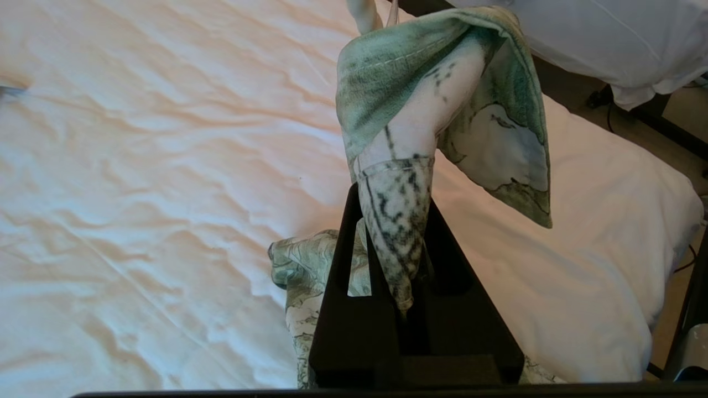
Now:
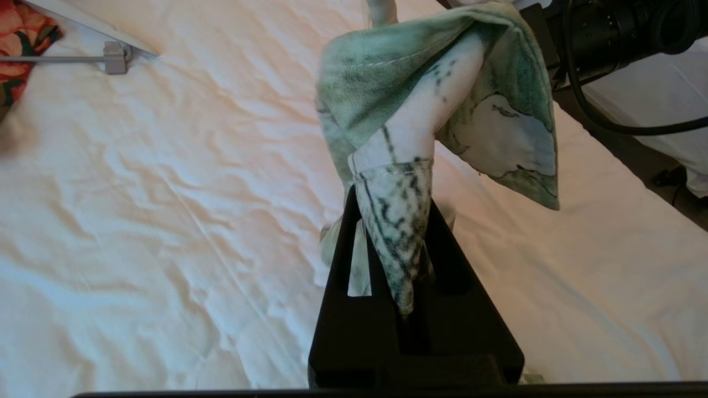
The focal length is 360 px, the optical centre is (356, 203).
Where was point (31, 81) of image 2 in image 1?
out of view
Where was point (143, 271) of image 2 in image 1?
[58, 333]
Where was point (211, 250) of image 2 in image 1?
[132, 288]
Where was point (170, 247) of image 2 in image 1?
[83, 298]
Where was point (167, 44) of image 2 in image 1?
[34, 74]
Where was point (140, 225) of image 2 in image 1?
[42, 282]
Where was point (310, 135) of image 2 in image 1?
[217, 139]
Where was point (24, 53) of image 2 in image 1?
out of view
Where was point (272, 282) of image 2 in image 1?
[206, 306]
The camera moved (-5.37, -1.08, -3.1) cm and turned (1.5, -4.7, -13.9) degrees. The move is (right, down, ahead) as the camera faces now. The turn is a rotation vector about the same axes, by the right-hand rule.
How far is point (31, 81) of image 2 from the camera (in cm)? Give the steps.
In image 1: out of view, so can't triangulate
Estimated depth: about 51.4 cm
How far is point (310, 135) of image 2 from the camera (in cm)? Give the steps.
In image 1: (217, 139)
Lens distortion: small
Corrected for the turn = (217, 139) rotated by (-1.5, 4.7, 13.9) degrees = (268, 123)
Shift in x = 268 - 310 = -42 px
Pixels from centre = 268 - 356 = -88 px
Depth = (focal length * move right - pixels from centre * move ahead) / shift = (360 * (-5.37) - (-88) * (-3.1)) / (-42) = (-1933.2 - 272.8) / (-42) = -2206 / (-42) = 52.5 cm
